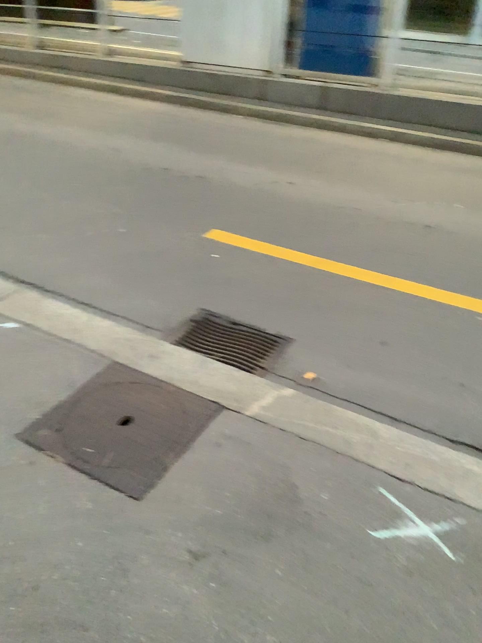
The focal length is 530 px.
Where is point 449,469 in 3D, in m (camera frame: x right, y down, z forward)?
(0.72, 0.53, 1.83)

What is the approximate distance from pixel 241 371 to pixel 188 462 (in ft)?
1.89

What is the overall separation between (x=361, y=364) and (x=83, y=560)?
1499mm

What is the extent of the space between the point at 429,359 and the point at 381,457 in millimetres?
821

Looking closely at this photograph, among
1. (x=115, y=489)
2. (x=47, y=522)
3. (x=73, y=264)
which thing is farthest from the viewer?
(x=73, y=264)

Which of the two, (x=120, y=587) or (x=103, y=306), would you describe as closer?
(x=120, y=587)

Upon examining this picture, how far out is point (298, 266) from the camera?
10.7 ft

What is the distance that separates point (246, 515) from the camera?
5.25 feet

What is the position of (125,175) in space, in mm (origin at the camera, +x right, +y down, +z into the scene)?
(-967, -1172, 4496)

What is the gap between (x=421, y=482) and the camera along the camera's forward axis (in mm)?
1774

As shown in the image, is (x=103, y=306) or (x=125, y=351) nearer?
(x=125, y=351)

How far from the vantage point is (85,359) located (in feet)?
7.29

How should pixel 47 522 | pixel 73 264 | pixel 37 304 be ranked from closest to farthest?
pixel 47 522 → pixel 37 304 → pixel 73 264

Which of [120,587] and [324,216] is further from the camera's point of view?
[324,216]

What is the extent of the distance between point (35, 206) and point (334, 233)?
7.26 feet

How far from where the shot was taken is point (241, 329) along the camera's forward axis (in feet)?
8.82

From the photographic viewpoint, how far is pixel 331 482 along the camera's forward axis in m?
1.74

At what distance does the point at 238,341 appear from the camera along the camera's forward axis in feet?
8.51

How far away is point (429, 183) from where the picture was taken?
470cm

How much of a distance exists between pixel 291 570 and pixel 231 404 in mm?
714

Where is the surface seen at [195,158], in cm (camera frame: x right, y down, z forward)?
(-41, -144, 489)

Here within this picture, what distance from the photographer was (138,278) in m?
3.05

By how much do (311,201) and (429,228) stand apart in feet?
3.03
